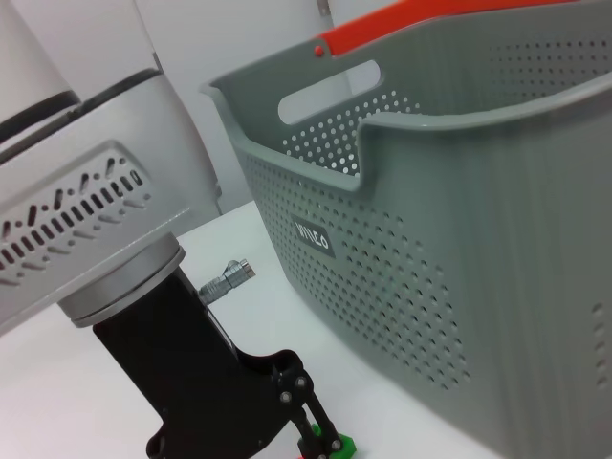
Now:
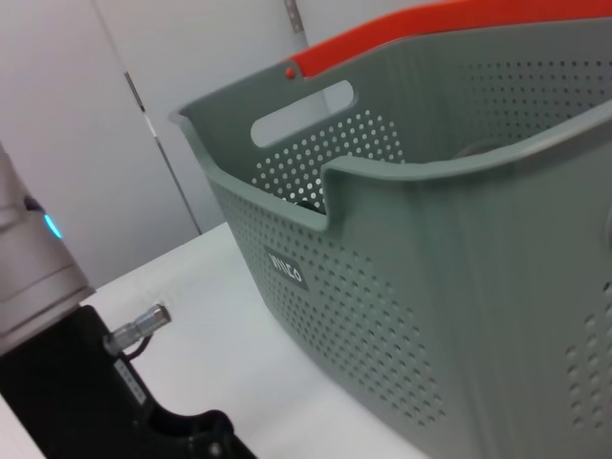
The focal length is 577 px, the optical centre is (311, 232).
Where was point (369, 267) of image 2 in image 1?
[399, 227]
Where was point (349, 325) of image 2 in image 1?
[375, 290]
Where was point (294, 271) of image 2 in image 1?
[321, 238]
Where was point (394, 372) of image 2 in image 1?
[419, 335]
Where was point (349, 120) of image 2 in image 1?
[375, 101]
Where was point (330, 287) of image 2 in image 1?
[358, 252]
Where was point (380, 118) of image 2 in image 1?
[405, 99]
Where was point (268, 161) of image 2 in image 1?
[294, 138]
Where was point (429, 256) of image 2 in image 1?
[462, 211]
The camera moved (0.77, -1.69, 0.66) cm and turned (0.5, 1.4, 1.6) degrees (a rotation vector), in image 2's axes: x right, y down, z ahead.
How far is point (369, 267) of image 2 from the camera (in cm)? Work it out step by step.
Same point in image 1: (399, 227)
Lens distortion: small
Without the rotation = (399, 227) rotated by (-0.5, -1.4, -1.6) degrees = (385, 230)
Shift in y = 230 − 267 = -37 px
Pixels from centre = 230 − 232 = -2 px
Depth = (focal length × move down − pixels from centre × move ahead) ÷ shift = (577 × (-1.69) − (-2) × 0.66) ÷ (-37) = (-975.13 − (-1.32)) ÷ (-37) = -973.81 ÷ (-37) = 26.3 cm
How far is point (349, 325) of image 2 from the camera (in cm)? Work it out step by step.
Same point in image 1: (375, 290)
Lens distortion: small
Without the rotation = (375, 290) rotated by (-0.5, -1.4, -1.6) degrees = (362, 293)
Shift in y = 293 − 325 = -32 px
Pixels from centre = 293 − 232 = 61 px
Depth = (focal length × move down − pixels from centre × move ahead) ÷ shift = (577 × (-1.69) − 61 × 0.66) ÷ (-32) = (-975.13 − 40.26) ÷ (-32) = -1015.39 ÷ (-32) = 31.7 cm
